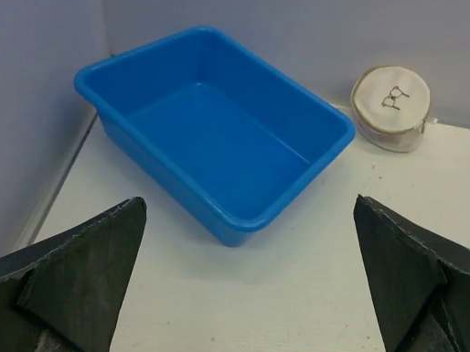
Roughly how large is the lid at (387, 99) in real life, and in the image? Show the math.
Actual span ≈ 15.8 cm
Edge pixels: (352, 99), (430, 99)
Apparent span = 430 - 352 = 78 px
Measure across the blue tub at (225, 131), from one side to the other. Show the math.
Actual span ≈ 29.6 cm
Edge pixels: (150, 174), (259, 59)
Apparent span = √((259 - 150)² + (174 - 59)²) = 158 px
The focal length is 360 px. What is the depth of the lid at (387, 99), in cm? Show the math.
Depth = focal length · actual span / apparent span = 360 · 15.8 / 78 = 72.9 cm
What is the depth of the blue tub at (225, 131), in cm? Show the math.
Depth = focal length · actual span / apparent span = 360 · 29.6 / 158 = 67.4 cm
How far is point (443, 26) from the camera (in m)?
0.744
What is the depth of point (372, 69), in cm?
78.5
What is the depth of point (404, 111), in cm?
73.0
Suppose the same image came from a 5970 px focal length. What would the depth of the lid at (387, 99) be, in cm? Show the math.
Depth = focal length · actual span / apparent span = 5970 · 15.8 / 78 = 1209.3 cm
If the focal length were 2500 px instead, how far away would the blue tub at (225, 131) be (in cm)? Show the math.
Depth = focal length · actual span / apparent span = 2500 · 29.6 / 158 = 468.4 cm
